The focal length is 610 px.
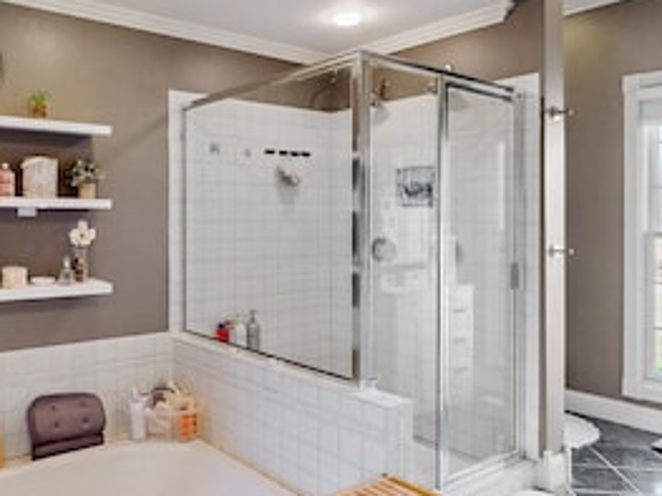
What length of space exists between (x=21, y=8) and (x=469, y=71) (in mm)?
2188

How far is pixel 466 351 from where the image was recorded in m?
3.08

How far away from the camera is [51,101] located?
257cm

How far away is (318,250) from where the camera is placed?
122 inches

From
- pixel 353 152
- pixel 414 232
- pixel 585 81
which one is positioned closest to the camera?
pixel 353 152

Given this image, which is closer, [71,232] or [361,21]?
[71,232]

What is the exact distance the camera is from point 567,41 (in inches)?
161

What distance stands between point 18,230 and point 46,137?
1.43 ft

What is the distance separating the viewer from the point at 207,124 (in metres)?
3.10

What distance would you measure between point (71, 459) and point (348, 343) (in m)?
1.26

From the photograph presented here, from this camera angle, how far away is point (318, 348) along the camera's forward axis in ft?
9.18

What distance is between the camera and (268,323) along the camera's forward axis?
10.4 feet

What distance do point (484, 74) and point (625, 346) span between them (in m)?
1.91

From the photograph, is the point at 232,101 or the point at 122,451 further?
the point at 232,101

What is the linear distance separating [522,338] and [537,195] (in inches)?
26.8

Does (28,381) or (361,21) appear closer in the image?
(28,381)

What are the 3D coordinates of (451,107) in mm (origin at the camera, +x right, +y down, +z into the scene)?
(518, -647, 2849)

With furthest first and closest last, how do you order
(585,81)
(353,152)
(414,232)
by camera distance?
(585,81)
(414,232)
(353,152)

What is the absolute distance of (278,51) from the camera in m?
3.46

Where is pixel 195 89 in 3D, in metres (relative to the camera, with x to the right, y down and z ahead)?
(-0.73, -0.84, 3.10)

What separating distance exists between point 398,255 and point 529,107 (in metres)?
0.94

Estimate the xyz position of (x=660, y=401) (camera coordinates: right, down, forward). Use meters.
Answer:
(1.83, 0.86, 3.87)
